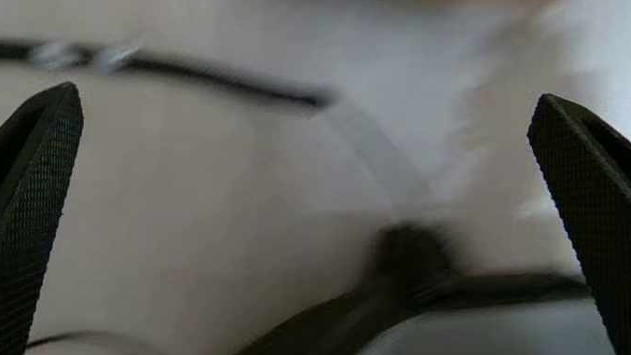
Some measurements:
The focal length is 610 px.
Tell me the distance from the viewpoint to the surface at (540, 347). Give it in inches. 21.9 in
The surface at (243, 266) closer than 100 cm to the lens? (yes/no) Yes
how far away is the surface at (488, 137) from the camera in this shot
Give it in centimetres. 79.4 cm
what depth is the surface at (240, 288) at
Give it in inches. 29.2 in
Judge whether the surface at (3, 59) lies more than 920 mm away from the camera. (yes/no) No
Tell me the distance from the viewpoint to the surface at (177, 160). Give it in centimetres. 68.1 cm
